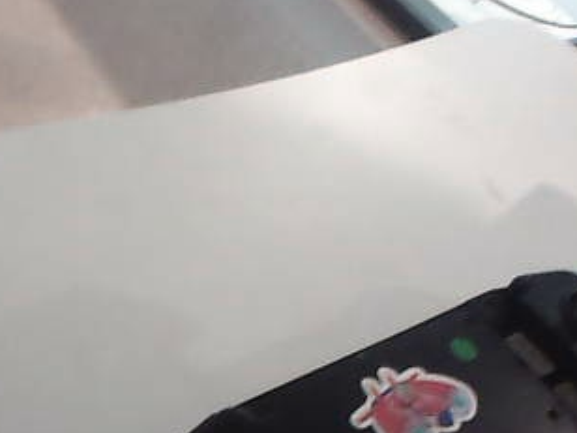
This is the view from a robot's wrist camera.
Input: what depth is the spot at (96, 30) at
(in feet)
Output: The spot at (96, 30) appears at a camera distance of 5.3 feet.
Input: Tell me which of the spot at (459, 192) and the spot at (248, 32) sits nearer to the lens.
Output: Between the spot at (459, 192) and the spot at (248, 32), the one more in the foreground is the spot at (459, 192).
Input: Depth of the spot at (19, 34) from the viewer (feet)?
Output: The camera's distance to the spot at (19, 34) comes out to 5.1 feet.
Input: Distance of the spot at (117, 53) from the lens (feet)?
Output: In this image, the depth of the spot at (117, 53) is roughly 5.2 feet.
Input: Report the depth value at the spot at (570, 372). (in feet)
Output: The depth at the spot at (570, 372) is 1.2 feet.
